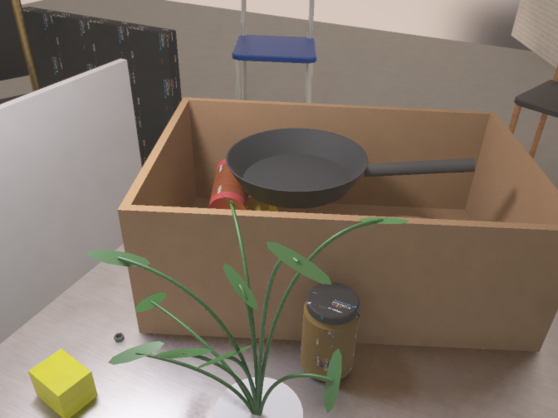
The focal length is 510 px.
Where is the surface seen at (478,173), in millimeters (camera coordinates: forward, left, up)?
(1003, -398, 70)

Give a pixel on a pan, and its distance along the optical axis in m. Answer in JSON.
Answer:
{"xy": [314, 167], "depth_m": 0.915}

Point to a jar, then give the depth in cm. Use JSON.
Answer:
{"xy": [330, 328], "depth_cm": 64.1}

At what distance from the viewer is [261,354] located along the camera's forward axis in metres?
0.496

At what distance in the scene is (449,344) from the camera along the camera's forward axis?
2.466 ft

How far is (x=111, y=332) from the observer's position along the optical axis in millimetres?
770

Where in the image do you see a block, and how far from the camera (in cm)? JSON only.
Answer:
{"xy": [63, 383], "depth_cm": 63.4}

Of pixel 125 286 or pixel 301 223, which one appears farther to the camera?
pixel 125 286

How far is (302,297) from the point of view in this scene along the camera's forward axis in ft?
2.345

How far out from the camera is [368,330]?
744mm

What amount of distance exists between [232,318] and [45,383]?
25.1cm

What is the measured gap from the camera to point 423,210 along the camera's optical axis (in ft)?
3.507

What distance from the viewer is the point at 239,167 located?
34.94 inches

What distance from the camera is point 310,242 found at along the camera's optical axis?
662 millimetres

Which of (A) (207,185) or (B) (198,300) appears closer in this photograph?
(B) (198,300)

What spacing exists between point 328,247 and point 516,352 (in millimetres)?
343

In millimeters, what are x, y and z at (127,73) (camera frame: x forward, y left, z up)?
(1338, 394, 353)

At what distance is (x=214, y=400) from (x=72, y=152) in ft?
2.608

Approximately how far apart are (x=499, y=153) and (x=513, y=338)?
339 millimetres
